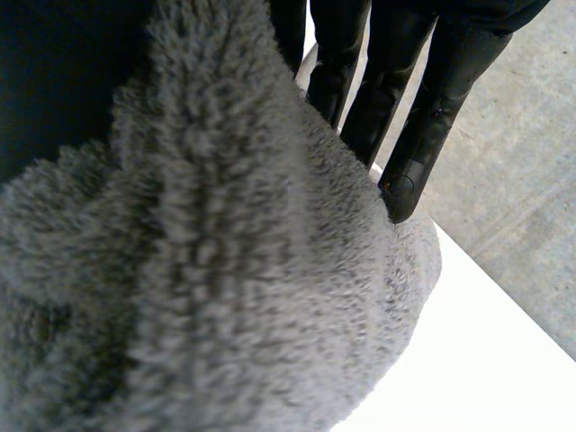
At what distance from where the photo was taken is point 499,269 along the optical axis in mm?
563

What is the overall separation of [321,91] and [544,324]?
1.844 feet

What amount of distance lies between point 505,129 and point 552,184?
0.370 feet

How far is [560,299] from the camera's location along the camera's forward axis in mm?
512

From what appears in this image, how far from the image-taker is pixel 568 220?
51.5 centimetres

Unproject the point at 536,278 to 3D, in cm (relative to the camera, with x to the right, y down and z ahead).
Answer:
(38.1, 9.9, 53.1)

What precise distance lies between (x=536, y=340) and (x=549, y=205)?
0.21m

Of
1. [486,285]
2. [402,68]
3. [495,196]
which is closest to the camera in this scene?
[402,68]

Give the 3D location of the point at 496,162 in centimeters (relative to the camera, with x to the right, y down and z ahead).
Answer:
(34.9, -8.4, 58.0)

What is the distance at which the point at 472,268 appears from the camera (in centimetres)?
51.8

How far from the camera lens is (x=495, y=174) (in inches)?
22.81

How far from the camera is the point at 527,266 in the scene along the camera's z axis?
0.54 m

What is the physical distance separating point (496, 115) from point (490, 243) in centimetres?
21.4

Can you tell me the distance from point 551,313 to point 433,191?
0.839ft

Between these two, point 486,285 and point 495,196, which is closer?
point 486,285

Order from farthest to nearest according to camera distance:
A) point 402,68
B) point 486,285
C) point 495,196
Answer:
point 495,196
point 486,285
point 402,68

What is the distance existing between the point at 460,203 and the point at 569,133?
0.593 ft

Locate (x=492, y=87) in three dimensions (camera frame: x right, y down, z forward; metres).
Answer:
(0.352, -0.212, 0.594)

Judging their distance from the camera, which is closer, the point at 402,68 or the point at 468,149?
the point at 402,68

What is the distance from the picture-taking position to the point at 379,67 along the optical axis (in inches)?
5.27

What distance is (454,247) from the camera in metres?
0.55

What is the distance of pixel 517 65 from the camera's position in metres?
0.58
